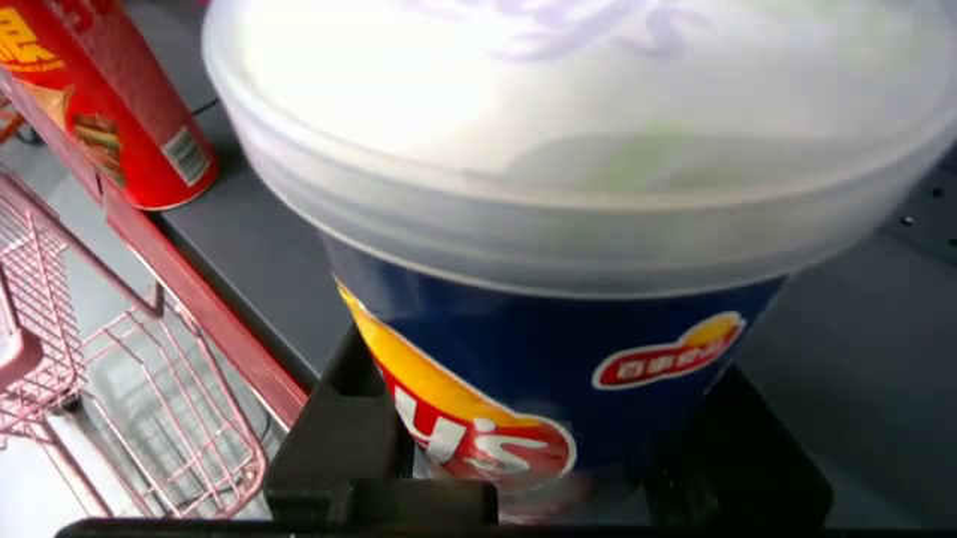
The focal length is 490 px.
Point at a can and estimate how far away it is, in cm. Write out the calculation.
Location: (78, 59)
Edges: (63, 130), (150, 52)
Span in the image = √((150 - 63)² + (130 - 52)²) = 117 px
Physical span ≈ 6.2 cm
Depth = focal length · physical span / span in the image = 490 · 6.2 / 117 = 26.0 cm
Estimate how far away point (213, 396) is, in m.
1.222
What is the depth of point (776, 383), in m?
0.253
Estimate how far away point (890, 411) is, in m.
0.244
